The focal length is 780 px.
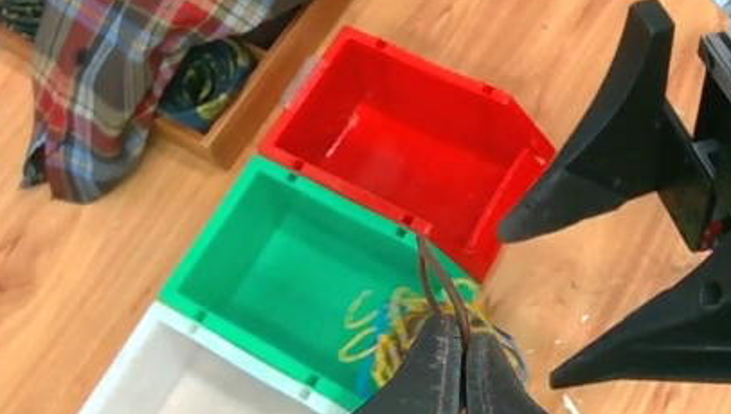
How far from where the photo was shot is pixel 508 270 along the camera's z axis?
580 millimetres

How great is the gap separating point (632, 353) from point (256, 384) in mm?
359

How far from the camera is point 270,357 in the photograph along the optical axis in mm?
505

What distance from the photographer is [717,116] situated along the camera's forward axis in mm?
291

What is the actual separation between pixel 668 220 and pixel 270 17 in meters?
0.331

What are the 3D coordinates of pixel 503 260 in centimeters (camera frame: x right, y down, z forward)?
(10.6, 4.1, 58.4)

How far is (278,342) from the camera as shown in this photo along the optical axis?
58.9cm

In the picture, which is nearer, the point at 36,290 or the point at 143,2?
the point at 143,2

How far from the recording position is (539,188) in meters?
0.330

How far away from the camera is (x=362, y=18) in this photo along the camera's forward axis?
0.689 m

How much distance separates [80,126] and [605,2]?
0.437 meters

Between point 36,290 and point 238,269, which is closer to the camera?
point 238,269

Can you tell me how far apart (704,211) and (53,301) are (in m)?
0.513

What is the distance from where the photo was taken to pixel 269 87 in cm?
64.6

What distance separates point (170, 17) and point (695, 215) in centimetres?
38.4

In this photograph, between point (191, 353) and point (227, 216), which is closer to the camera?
point (227, 216)

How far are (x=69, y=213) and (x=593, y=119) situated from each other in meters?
0.488

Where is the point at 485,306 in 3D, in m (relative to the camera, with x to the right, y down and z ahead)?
(0.090, 0.075, 0.573)

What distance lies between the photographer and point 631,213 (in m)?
0.579

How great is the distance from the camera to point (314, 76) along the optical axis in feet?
1.907

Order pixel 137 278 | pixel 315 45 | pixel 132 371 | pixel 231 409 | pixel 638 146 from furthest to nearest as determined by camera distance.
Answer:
pixel 315 45
pixel 137 278
pixel 231 409
pixel 132 371
pixel 638 146

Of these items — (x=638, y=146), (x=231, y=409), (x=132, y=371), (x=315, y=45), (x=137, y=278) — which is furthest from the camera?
(x=315, y=45)

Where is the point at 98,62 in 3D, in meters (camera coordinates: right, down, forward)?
(-0.194, -0.106, 0.607)
